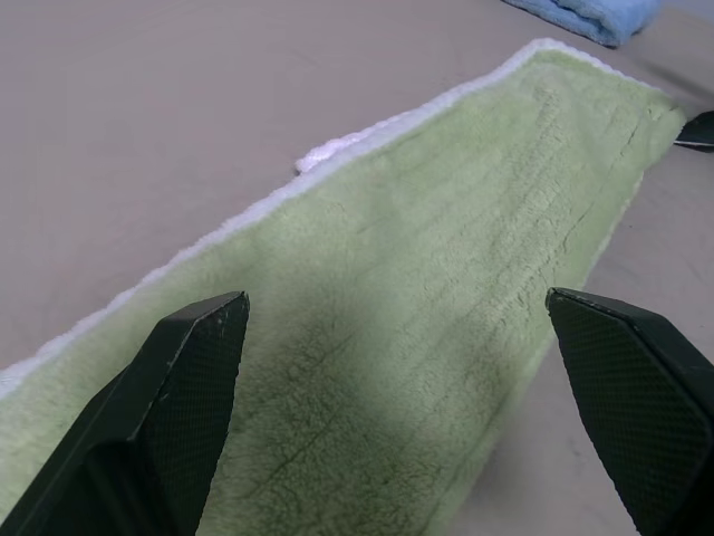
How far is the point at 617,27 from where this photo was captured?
394 millimetres

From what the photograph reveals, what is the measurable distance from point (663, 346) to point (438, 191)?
0.340 ft

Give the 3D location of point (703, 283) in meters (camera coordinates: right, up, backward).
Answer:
(0.155, -0.006, -0.193)

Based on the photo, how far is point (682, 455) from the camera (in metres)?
0.061

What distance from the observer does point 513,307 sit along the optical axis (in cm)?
14.3

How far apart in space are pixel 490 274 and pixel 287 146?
114 millimetres

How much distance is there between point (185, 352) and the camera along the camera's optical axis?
0.227 ft

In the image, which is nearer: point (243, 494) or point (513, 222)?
point (243, 494)

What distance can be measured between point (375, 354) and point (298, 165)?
0.352 feet

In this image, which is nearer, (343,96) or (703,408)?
(703,408)

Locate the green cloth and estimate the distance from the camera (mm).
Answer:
(424, 312), 133 mm

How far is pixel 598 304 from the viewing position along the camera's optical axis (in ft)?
0.281

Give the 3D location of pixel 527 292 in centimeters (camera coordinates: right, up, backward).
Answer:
(5.7, -0.7, -14.7)

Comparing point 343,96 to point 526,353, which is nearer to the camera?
point 526,353

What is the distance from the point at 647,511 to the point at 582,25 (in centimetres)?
45.4

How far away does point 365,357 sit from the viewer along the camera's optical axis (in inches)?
4.65

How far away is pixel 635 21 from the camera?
0.398 metres

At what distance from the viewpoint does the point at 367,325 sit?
0.405ft
